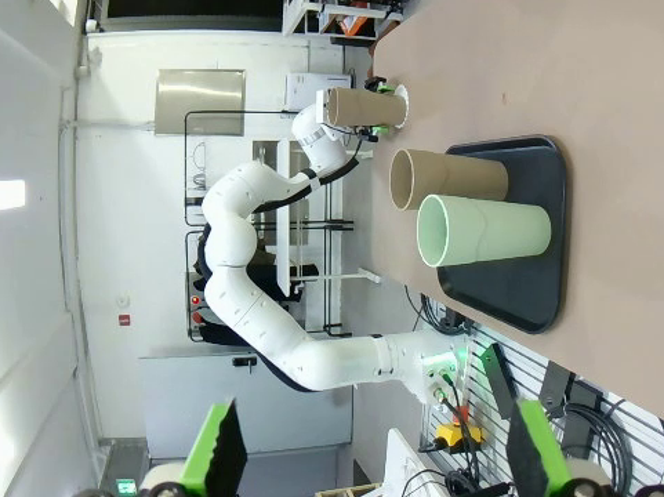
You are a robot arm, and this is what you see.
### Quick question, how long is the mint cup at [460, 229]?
17.4 centimeters

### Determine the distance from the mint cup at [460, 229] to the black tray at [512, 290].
19.9 centimeters

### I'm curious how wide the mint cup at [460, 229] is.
7.2 centimeters

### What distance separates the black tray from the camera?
69.4 centimeters

